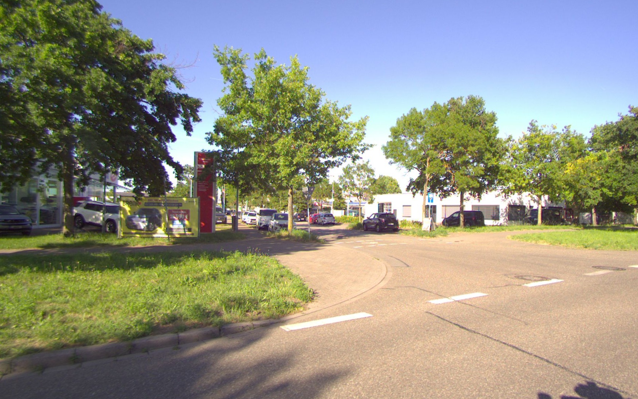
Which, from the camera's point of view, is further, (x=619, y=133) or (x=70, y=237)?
(x=619, y=133)

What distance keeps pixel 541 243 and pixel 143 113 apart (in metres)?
20.1

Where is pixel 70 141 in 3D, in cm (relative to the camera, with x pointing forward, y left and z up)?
(1501, 1042, 232)

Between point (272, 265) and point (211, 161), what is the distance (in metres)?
15.7

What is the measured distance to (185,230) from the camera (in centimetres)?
1617

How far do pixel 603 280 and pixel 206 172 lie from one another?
1912 centimetres

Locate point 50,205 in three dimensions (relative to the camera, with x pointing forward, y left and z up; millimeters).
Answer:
(25610, 19273, -398)

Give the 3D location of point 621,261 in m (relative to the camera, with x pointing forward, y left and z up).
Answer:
(11.14, -9.40, -1.85)

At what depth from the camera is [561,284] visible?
7623 mm

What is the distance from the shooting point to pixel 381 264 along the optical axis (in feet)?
34.9

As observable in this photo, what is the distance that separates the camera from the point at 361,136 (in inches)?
848

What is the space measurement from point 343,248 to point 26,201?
23.9m

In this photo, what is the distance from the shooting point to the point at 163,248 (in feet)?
39.4

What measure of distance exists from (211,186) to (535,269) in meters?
18.3

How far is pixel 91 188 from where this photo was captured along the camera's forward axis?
3292 centimetres

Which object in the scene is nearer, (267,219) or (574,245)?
(574,245)

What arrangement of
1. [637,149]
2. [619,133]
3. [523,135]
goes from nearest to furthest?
[637,149]
[619,133]
[523,135]

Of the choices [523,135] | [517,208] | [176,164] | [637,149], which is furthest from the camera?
[517,208]

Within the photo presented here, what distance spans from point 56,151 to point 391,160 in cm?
1948

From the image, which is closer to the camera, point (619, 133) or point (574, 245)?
point (574, 245)

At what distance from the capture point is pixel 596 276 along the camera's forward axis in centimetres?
866

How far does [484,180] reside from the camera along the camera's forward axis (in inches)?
1199

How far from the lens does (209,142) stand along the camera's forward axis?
22.2m
